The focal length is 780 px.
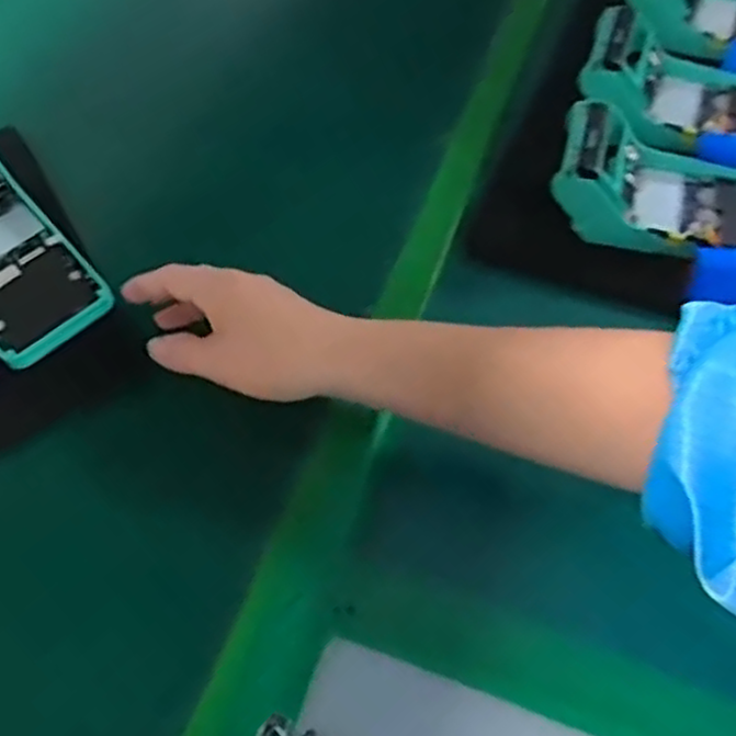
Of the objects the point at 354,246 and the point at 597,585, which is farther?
the point at 354,246

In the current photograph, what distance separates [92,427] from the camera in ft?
1.600

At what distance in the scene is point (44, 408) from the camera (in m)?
0.483

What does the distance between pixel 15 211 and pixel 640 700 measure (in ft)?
1.555

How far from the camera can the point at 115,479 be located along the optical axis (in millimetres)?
488

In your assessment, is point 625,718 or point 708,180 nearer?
point 625,718

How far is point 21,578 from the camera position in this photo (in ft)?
1.527

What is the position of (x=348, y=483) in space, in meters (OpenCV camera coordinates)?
(-0.011, 0.068, 0.467)

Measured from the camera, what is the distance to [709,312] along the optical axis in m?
0.357

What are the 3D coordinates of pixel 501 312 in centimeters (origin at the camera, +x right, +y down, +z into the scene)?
(9.1, -3.8, 51.9)

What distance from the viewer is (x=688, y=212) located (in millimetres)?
523

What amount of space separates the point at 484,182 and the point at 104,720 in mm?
406

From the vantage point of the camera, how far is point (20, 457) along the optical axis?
0.478 m

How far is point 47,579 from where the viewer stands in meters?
0.470

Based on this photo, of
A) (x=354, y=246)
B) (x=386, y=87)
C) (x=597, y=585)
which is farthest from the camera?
(x=354, y=246)

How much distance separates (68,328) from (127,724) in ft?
0.757

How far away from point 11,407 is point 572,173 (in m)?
0.372

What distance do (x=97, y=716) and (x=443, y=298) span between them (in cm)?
31.9

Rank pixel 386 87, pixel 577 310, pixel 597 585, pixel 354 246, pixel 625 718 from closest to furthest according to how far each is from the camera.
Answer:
pixel 625 718 < pixel 597 585 < pixel 577 310 < pixel 386 87 < pixel 354 246

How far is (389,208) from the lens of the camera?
675 mm

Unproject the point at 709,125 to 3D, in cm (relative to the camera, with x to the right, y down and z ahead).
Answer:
(24.6, -17.5, 54.1)

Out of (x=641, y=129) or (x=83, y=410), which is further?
(x=641, y=129)

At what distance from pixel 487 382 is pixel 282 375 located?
0.110 meters
